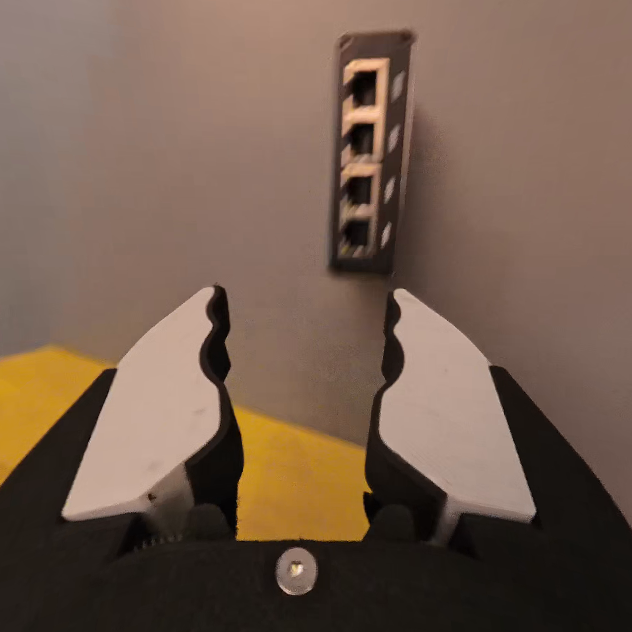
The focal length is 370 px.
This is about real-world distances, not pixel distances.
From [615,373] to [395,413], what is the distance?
185mm

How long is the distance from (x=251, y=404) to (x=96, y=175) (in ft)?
0.562

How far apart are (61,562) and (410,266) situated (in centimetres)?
18.3

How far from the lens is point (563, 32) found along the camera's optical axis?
160mm

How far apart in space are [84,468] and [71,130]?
0.224 metres

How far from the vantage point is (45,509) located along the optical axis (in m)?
0.060

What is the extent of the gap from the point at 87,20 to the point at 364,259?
0.201 metres

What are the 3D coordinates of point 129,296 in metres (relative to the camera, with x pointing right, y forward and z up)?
(-0.124, 0.238, 0.013)

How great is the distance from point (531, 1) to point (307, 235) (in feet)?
0.459

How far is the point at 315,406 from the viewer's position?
0.236 meters

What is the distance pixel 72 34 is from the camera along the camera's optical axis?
196mm

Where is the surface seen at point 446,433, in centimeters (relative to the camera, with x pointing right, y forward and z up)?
(2.6, 7.4, -2.4)

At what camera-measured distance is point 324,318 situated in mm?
218

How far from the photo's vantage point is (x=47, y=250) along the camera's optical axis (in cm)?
23.8

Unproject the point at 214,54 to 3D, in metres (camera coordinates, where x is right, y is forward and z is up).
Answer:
(-0.053, 0.186, 0.134)

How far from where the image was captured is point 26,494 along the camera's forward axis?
0.062 metres

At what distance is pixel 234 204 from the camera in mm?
207

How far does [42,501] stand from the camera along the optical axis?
0.061 m
